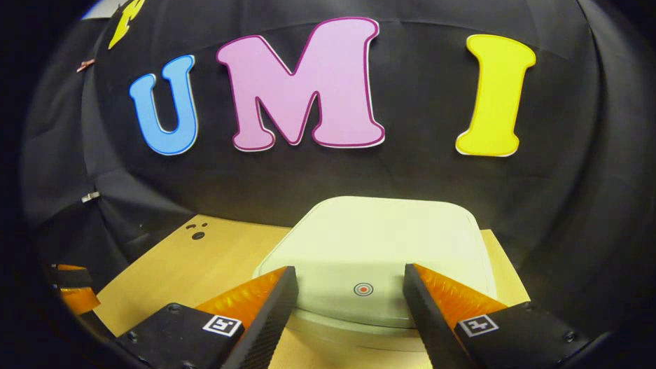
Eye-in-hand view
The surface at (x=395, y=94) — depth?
36.5 centimetres
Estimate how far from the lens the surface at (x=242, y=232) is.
71.2 centimetres
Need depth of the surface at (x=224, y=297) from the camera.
9.8 centimetres
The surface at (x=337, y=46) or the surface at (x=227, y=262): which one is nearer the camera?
the surface at (x=337, y=46)
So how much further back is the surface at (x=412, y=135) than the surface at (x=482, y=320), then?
34.9 centimetres
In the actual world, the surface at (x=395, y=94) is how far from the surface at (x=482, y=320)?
40.2 centimetres
